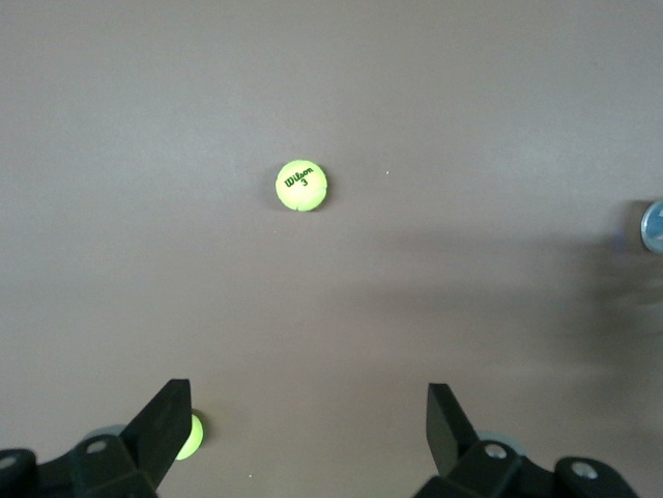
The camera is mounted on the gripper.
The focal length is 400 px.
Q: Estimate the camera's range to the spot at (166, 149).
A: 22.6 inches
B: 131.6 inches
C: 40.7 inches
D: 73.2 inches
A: A
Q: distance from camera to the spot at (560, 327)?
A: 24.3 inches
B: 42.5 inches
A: A
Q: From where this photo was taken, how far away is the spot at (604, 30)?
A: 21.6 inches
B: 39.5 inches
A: A
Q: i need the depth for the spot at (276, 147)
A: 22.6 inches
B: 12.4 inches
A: A
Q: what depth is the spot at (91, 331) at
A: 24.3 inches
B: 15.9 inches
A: A
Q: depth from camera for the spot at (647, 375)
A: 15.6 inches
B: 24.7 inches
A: B
